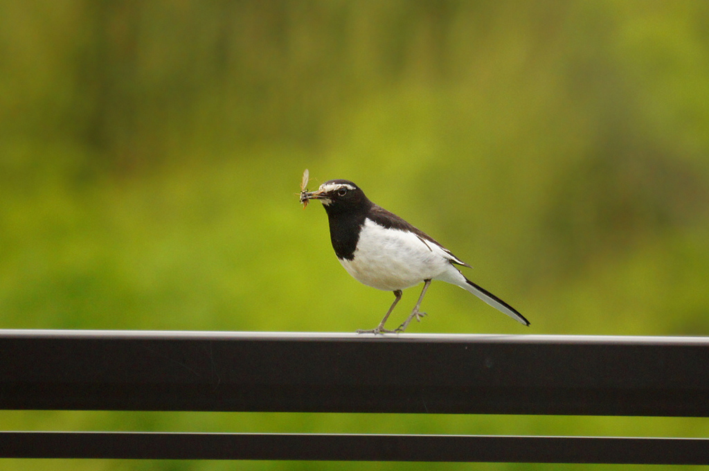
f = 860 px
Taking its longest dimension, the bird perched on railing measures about 0.193 meters.
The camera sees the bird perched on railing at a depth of 0.623 meters.
